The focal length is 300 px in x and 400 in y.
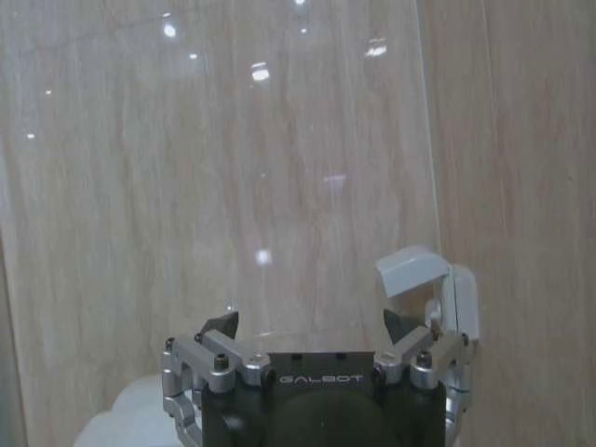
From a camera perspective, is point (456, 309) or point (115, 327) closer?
point (456, 309)

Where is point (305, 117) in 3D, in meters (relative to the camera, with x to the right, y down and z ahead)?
(0.007, -0.155, 0.571)

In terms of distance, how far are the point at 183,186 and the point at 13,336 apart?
46.7 cm

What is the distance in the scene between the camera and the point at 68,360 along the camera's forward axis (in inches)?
25.09

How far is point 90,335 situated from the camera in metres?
0.629

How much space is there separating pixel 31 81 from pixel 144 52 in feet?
0.883

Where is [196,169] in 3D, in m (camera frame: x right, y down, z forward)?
(-0.209, -0.086, 0.595)

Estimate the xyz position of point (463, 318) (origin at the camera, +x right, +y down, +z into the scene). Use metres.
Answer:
(0.233, 0.099, 0.436)

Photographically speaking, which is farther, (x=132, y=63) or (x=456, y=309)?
(x=132, y=63)

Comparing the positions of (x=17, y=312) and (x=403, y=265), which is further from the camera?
(x=17, y=312)

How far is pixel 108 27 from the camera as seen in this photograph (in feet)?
2.076

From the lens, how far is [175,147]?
599 mm

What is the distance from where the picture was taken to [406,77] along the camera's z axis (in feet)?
1.804

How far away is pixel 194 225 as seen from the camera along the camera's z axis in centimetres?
59.9

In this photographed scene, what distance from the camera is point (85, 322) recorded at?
629 millimetres

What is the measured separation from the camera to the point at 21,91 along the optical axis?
2.130 ft

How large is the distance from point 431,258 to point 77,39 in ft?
2.538

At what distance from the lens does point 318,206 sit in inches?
22.46

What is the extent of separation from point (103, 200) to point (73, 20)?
29.7 centimetres

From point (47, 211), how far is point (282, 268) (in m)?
0.518

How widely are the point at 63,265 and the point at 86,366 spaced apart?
0.545 ft
